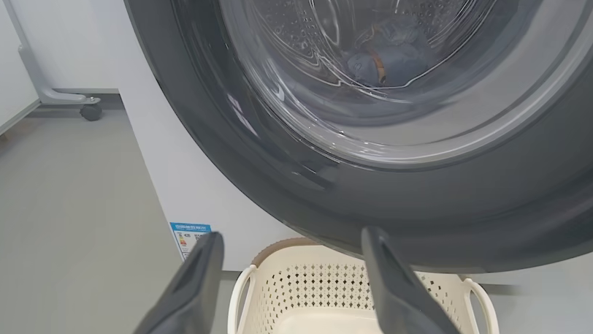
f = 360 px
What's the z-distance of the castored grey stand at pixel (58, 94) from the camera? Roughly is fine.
It's about 106 cm away.
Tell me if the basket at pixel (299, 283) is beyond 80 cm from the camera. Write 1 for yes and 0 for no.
0
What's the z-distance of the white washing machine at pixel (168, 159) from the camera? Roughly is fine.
It's roughly 48 cm from the lens.
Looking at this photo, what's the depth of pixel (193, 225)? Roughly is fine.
Its depth is about 55 cm.
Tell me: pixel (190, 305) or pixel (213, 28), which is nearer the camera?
pixel (190, 305)
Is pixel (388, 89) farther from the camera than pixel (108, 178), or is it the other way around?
That's pixel (108, 178).
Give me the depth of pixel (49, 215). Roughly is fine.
It's about 74 cm away.
